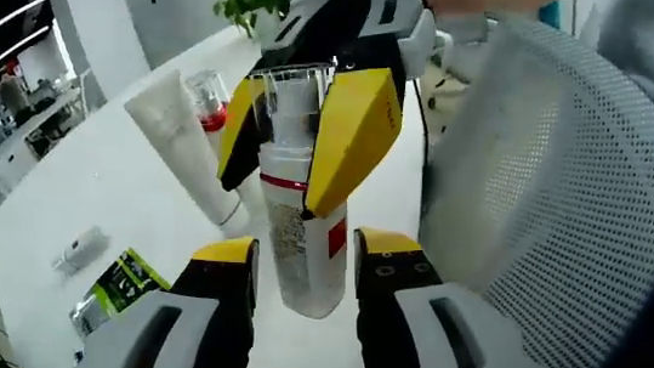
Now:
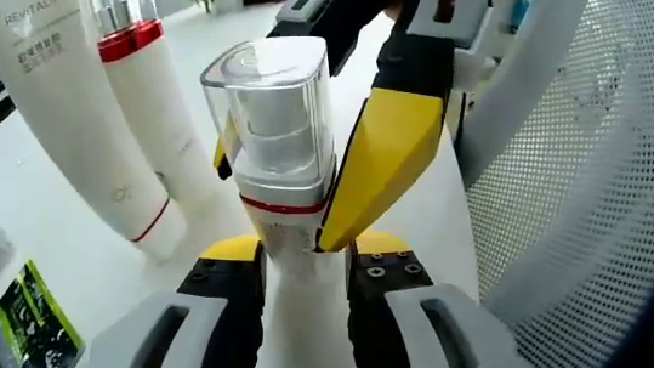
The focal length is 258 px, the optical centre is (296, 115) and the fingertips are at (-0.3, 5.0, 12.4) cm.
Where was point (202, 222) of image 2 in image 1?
[257, 215]
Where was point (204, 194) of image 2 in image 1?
[259, 197]
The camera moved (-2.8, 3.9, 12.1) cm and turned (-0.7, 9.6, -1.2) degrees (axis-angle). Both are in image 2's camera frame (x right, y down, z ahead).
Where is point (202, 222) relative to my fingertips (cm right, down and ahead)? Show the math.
Same point in image 1: (257, 215)
Lens distortion: too large to triangulate
Estimated depth ≈ 15.9 cm
Right of the camera ≈ -6.5 cm
Down from the camera ≈ 7.4 cm
Offset = (right, down, depth) - fingertips = (-6.5, 7.4, 15.9) - (-0.3, 5.0, 12.4) = (-6.2, 2.4, 3.5) cm
Between the fingers? no
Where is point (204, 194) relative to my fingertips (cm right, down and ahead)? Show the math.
Same point in image 1: (259, 197)
Lens distortion: too large to triangulate
Estimated depth ≈ 17.0 cm
Right of the camera ≈ -6.6 cm
Down from the camera ≈ 5.7 cm
Offset = (right, down, depth) - fingertips = (-6.6, 5.7, 17.0) - (-0.3, 5.0, 12.4) = (-6.3, 0.7, 4.6) cm
Between the fingers? no
